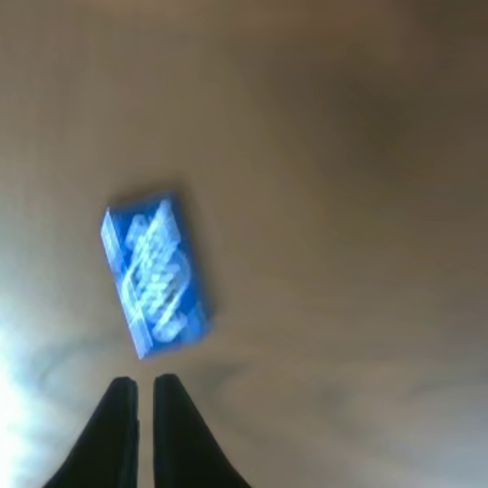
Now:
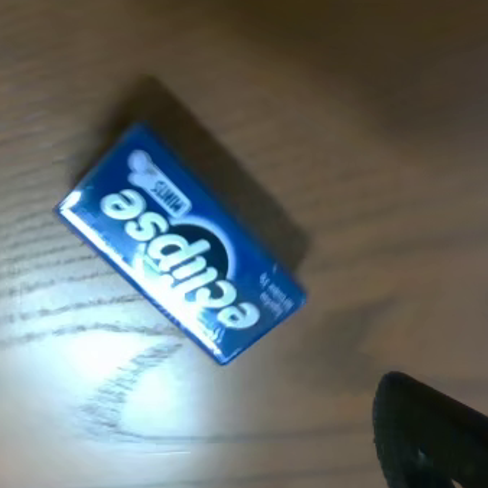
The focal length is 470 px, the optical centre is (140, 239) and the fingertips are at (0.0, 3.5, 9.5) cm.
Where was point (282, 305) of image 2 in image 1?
[191, 335]
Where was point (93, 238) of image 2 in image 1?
[108, 252]
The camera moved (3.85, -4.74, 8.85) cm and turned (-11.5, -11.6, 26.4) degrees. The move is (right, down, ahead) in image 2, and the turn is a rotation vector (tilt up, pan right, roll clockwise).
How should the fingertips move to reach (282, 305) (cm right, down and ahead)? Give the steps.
In image 1: (191, 335)
Lens distortion: small
With the camera's turn undone = (191, 335) rotated by (11.5, 11.6, -26.4) degrees = (304, 189)
Parallax in y = 189 - 305 = -116 px
Pixels from centre = 189 - 239 = -50 px
Depth = (focal length * move down - pixels from centre * move ahead) / parallax = (470 * (-4.74) - (-50) * 8.85) / (-116) = (-2227.8 - (-442.5)) / (-116) = -1785.3 / (-116) = 15.4 cm
Right of the camera = (x - centre x) * depth / focal length = (282 - 140) * 15.4 / 470 = 4.7 cm
Down from the camera = (y - centre y) * depth / focal length = (305 - 239) * 15.4 / 470 = 2.2 cm
Offset = (right, down, depth) - fingertips = (4.7, 2.2, 15.4) - (0.0, 3.5, 9.5) = (4.7, -1.3, 5.9) cm
Would closing now pinch that exact spot? no
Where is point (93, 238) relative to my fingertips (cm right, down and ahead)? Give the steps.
In image 1: (108, 252)
Lens distortion: small
With the camera's turn undone = (108, 252) rotated by (11.5, 11.6, -26.4) degrees = (188, 151)
Parallax in x = 188 - 93 = 95 px
Pixels from centre = 188 - 140 = 48 px
Depth = (focal length * move right - pixels from centre * move ahead) / parallax = (470 * 3.85 - 48 * 8.85) / 95 = (1809.5 - 424.8) / 95 = 1384.7 / 95 = 14.6 cm
Right of the camera = (x - centre x) * depth / focal length = (93 - 140) * 14.6 / 470 = -1.5 cm
Down from the camera = (y - centre y) * depth / focal length = (238 - 239) * 14.6 / 470 = 0.0 cm
Offset = (right, down, depth) - fingertips = (-1.5, 0.0, 14.6) - (0.0, 3.5, 9.5) = (-1.5, -3.5, 5.1) cm
Would closing now pinch that exact spot? no
